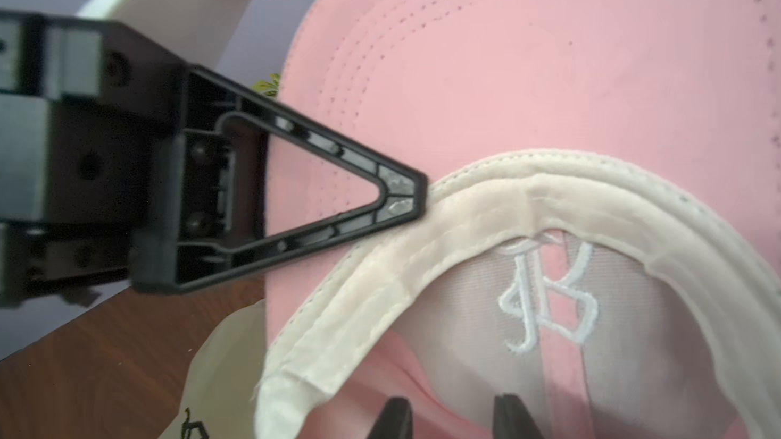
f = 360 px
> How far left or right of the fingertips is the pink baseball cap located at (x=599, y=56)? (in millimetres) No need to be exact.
right: 45 mm
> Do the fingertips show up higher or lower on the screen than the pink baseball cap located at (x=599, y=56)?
lower
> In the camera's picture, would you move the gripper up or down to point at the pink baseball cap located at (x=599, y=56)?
up
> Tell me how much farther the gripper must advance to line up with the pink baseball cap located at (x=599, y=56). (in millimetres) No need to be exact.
47 mm
